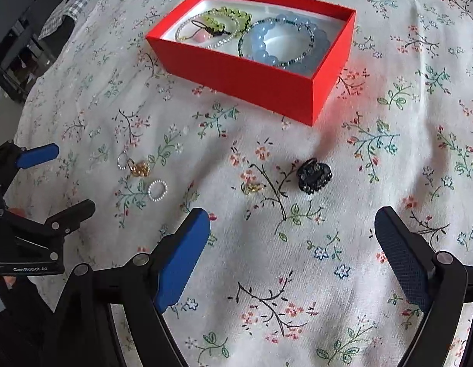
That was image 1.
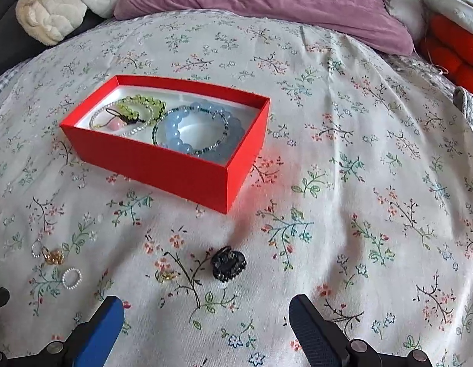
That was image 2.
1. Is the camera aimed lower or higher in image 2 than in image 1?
Higher.
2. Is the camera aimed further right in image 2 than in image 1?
Yes.
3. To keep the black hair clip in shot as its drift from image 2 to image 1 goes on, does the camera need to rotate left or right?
Right.
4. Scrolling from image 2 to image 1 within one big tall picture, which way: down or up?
Down.
